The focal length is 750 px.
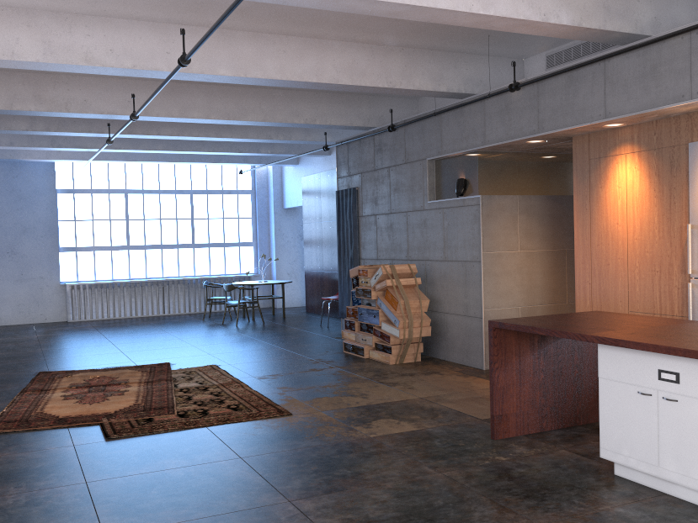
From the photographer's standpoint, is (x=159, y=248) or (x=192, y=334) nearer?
(x=192, y=334)

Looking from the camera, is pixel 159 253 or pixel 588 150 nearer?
pixel 588 150

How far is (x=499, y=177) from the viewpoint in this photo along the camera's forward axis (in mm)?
9367

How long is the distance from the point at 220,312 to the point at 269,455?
12638 mm

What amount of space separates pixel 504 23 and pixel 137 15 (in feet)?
12.2

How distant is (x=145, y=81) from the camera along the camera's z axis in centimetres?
1061

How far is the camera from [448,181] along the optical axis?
9.87 metres

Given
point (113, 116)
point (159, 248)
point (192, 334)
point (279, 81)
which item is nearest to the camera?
point (279, 81)

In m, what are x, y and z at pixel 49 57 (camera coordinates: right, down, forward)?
(-2.94, -2.00, 7.47)

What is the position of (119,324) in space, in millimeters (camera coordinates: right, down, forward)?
(-4900, 1341, 16125)

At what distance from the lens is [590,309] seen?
316 inches

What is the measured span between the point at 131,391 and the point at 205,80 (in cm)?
356

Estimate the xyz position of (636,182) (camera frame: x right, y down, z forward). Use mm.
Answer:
(2878, -796, 7351)

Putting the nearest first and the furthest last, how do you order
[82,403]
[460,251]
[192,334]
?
[82,403]
[460,251]
[192,334]

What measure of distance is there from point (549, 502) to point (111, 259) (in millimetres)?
14863

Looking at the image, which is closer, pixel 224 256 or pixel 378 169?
pixel 378 169

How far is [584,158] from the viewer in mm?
8018

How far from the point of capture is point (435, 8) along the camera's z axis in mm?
5956

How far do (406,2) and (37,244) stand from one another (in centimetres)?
1341

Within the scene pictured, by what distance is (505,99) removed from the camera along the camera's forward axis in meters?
8.48

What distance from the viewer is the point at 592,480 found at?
15.9ft

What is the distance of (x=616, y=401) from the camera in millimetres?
4833

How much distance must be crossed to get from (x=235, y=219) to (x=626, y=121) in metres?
12.9
